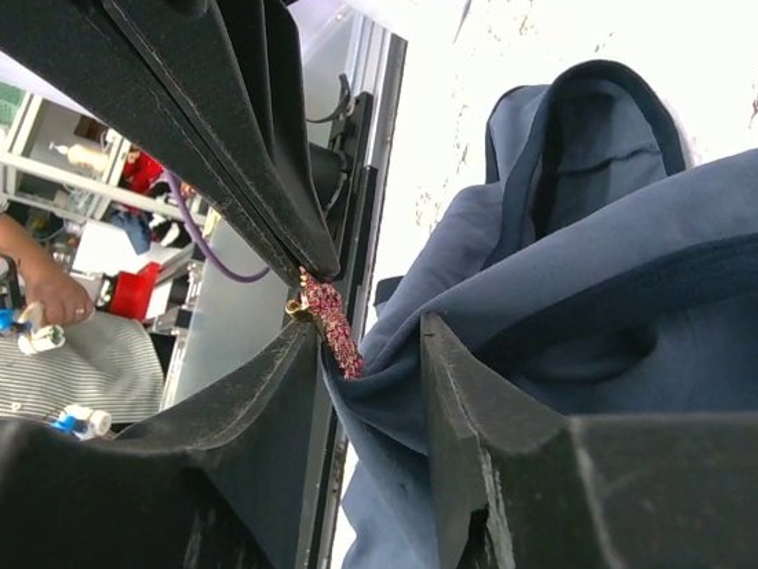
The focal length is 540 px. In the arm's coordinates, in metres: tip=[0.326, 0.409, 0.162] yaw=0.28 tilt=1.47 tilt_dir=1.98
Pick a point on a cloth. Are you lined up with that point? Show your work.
Cloth: pixel (625, 281)
Going straight down, the gripper lands at: (368, 325)
Offset right in the picture ≈ 0.050 m
Offset up in the picture ≈ 0.007 m
Picture right, in the arm's axes = (cos(yaw), sin(yaw)) = (cos(0.28), sin(0.28)) = (0.961, 0.276)
Picture up, in the arm's axes = (-sin(yaw), cos(yaw)) = (-0.276, 0.961)
Move = offset right * picture right + offset up * picture up = 0.050 * (0.961, 0.276) + 0.007 * (-0.276, 0.961) = (0.046, 0.021) m
New position = tip + move = (0.326, 0.409) + (0.046, 0.021) = (0.372, 0.430) m
Length of the move = sqrt(0.046^2 + 0.021^2) = 0.051 m
Lined up (within 0.02 m)? 0.051 >= 0.02, so no
